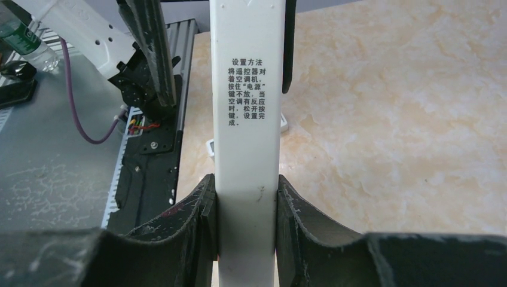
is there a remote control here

Yes.

